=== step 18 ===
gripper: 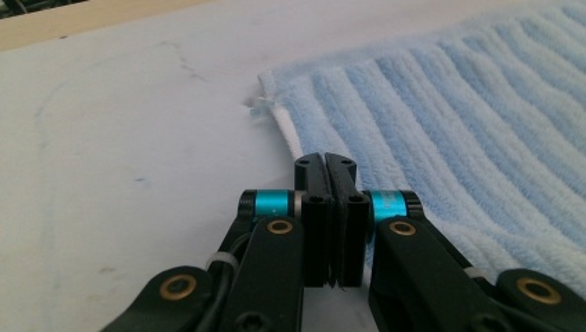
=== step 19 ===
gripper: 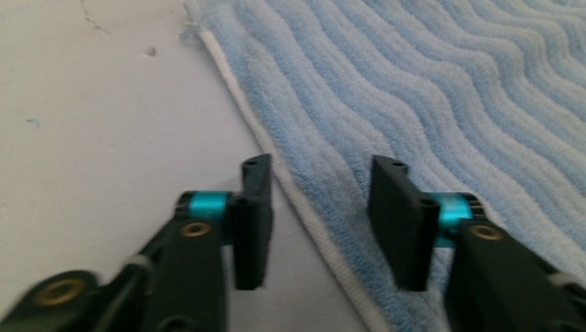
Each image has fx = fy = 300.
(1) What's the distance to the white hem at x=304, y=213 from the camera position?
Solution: Approximately 10.9 cm
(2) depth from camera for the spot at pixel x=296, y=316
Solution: Approximately 9.2 cm
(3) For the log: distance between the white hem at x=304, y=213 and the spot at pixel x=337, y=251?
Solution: Approximately 1.7 cm
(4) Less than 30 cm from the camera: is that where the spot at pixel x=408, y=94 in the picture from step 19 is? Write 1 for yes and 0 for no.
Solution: 1
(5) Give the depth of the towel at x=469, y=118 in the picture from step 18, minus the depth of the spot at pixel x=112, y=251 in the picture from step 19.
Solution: 3.9 cm
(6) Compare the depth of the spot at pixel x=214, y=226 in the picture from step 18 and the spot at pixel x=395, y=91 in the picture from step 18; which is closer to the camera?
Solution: The spot at pixel x=214, y=226 in the picture from step 18
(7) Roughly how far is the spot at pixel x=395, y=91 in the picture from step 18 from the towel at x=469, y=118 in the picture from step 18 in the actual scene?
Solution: Approximately 3.5 cm
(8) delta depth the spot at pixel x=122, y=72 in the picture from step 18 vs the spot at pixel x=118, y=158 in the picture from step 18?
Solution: Approximately 2.8 cm
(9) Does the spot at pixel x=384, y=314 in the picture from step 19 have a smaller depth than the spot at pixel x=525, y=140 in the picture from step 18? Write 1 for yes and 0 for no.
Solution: 1
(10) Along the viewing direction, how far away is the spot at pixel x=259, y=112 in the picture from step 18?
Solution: Approximately 14.0 cm
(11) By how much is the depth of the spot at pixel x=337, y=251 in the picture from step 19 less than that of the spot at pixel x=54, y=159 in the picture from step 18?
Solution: 2.4 cm
